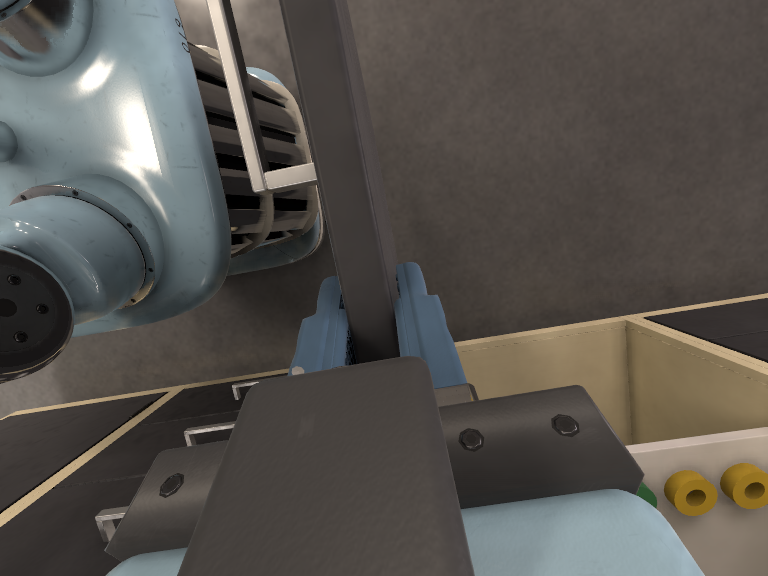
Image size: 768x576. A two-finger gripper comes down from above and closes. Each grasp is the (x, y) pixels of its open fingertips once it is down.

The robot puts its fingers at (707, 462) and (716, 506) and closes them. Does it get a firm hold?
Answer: No

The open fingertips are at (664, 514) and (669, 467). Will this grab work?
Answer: No

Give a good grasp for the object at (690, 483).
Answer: [[666, 508], [710, 473]]

